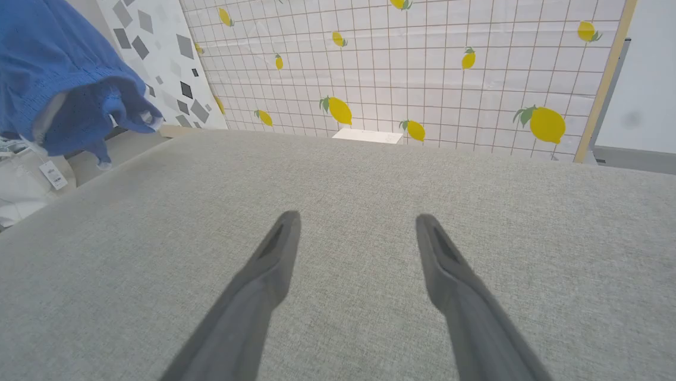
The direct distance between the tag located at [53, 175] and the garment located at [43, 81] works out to 1.250 meters.
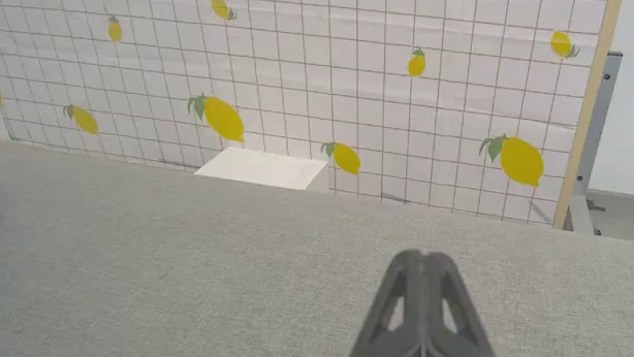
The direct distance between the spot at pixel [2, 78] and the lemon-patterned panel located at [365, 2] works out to 0.854 meters.
